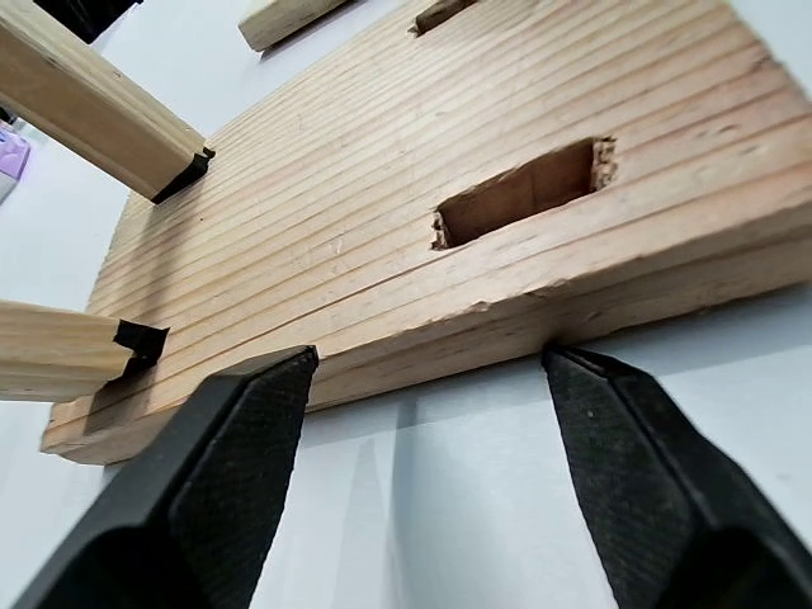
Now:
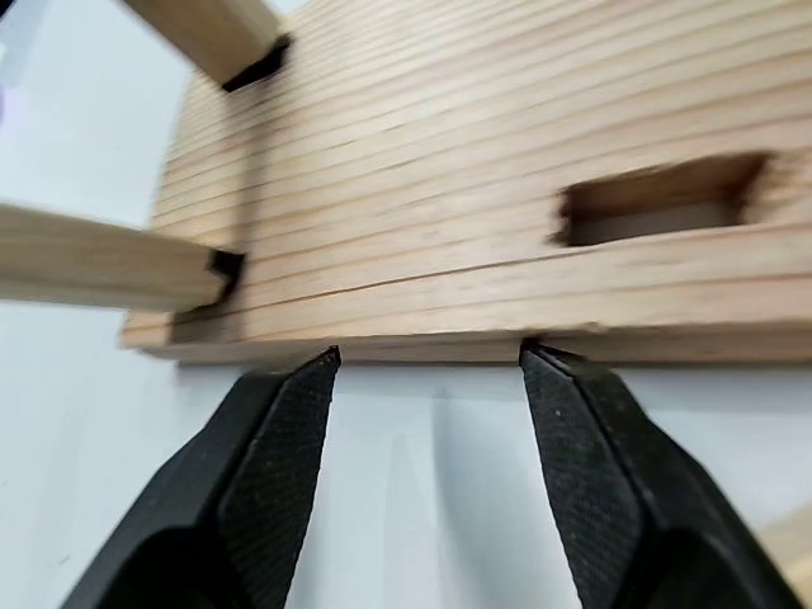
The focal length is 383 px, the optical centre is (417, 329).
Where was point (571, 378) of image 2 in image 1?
on the gripper
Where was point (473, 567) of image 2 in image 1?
out of view
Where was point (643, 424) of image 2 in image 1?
on the gripper
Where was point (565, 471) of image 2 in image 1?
on the gripper
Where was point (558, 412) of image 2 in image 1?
on the gripper
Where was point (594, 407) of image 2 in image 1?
on the gripper
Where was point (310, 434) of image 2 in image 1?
on the gripper
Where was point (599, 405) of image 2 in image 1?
on the gripper
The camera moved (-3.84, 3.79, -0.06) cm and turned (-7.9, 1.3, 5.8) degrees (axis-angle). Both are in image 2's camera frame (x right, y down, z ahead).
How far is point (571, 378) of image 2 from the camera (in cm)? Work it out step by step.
In image 1: it moves with the camera, so can't triangulate
Depth ~ 7.1 cm
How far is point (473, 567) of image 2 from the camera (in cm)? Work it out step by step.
In image 1: out of view, so can't triangulate
Depth ~ 10.2 cm
